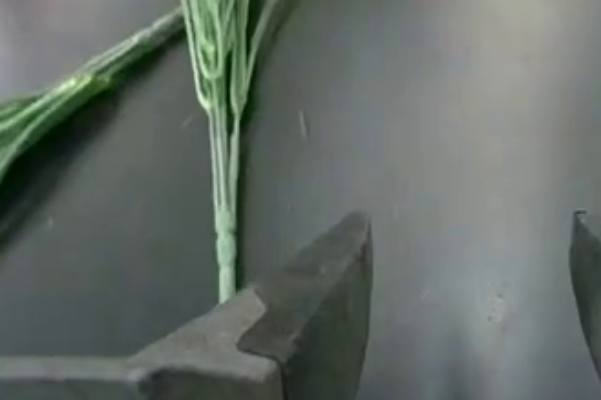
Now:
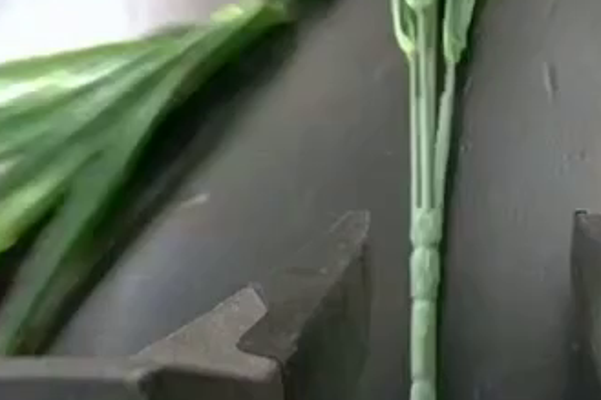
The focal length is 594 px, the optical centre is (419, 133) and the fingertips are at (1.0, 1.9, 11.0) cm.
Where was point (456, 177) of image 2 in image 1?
[245, 188]
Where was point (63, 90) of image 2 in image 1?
out of view
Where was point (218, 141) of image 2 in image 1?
[59, 180]
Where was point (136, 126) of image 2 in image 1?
out of view
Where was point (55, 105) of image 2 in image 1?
out of view
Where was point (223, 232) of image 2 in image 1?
[72, 246]
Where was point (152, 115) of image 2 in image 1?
[3, 163]
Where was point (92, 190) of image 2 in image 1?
out of view
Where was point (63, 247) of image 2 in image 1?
out of view
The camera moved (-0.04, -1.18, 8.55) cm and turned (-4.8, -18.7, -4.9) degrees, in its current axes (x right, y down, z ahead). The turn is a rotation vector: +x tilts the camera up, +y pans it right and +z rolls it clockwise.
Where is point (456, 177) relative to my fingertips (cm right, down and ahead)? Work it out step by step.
In image 1: (245, 188)
Lens distortion: small
With the camera's turn undone = (245, 188) rotated by (4.8, 18.7, 4.9) degrees = (442, 130)
Parallax in y = 130 − 177 = -47 px
Pixels from centre = 130 − 133 = -3 px
Depth = (focal length × move down − pixels from centre × move ahead) / parallax = (594 × (-1.18) − (-3) × 8.55) / (-47) = (-700.92 − (-25.65)) / (-47) = -675.27 / (-47) = 14.4 cm
Right of the camera = (x − centre x) × depth / focal length = (456 − 419) × 14.4 / 594 = 0.9 cm
Down from the camera = (y − centre y) × depth / focal length = (177 − 133) × 14.4 / 594 = 1.1 cm
From the fingertips = (right, down, depth) − fingertips = (0.9, 1.1, 14.4) − (1.0, 1.9, 11.0) = (-0.1, -0.8, 3.4) cm
If I closed now, would that point be between the fingertips? no
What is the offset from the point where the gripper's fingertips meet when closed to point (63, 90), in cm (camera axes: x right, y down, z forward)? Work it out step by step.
In image 1: out of view, so can't triangulate
Depth ≈ 16.5 cm
Right of the camera = (x − centre x) × depth / focal length = (63 − 419) × 16.5 / 594 = -9.9 cm
Down from the camera = (y − centre y) × depth / focal length = (90 − 133) × 16.5 / 594 = -1.2 cm
From the fingertips = (right, down, depth) − fingertips = (-9.9, -1.2, 16.5) − (1.0, 1.9, 11.0) = (-10.9, -3.1, 5.5) cm
If I closed now, would that point be between the fingertips? no
